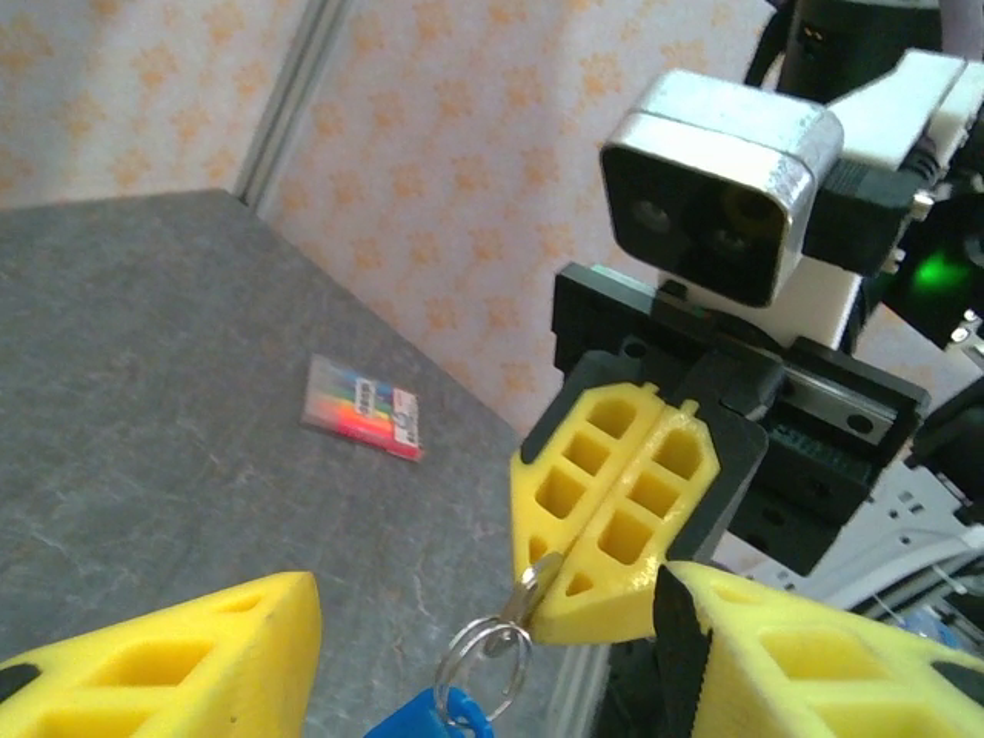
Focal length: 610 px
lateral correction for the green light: Right
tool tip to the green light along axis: 14.2 centimeters
